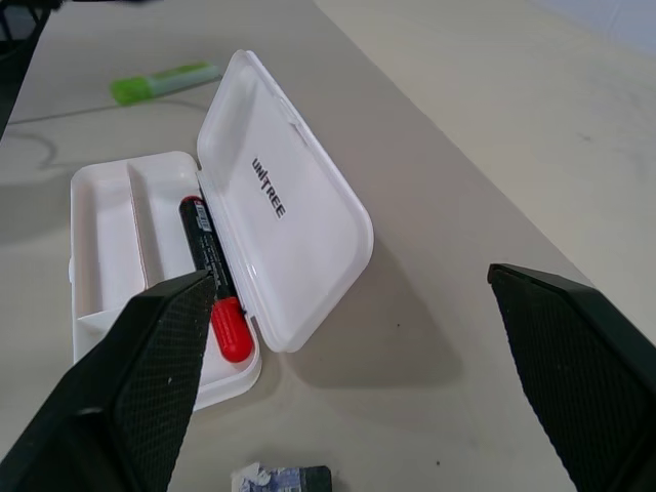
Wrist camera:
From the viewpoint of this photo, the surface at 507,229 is 290mm away.
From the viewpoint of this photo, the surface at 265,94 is 234mm away.
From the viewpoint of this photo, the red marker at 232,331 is 207mm away.
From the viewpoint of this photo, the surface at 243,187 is 246mm away.
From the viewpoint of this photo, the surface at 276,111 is 223mm away.
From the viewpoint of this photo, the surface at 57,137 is 332mm away.
